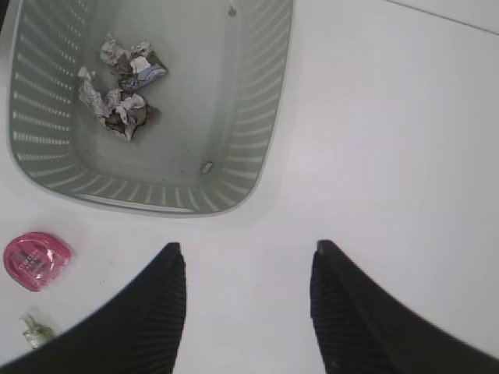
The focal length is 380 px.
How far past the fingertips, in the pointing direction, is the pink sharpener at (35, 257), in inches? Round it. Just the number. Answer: 5
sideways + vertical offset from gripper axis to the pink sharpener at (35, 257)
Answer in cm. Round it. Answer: 15 to the left and 10 down
